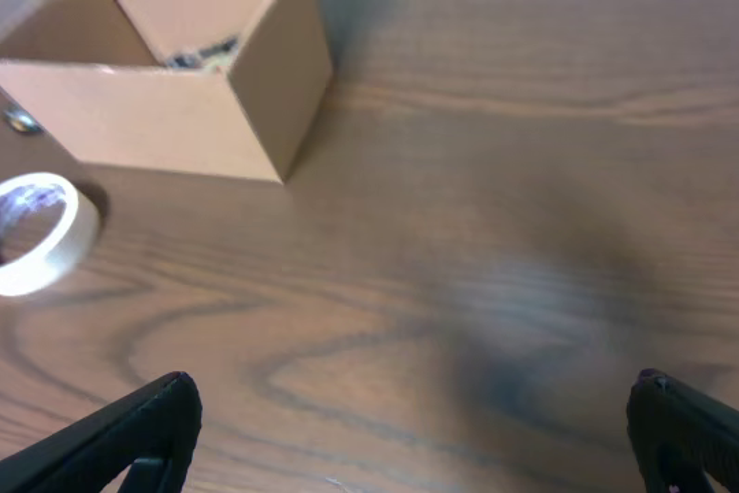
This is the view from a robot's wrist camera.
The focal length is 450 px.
What's the fingertip-to-target distance if the target is the white tape roll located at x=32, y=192? -> 38.9cm
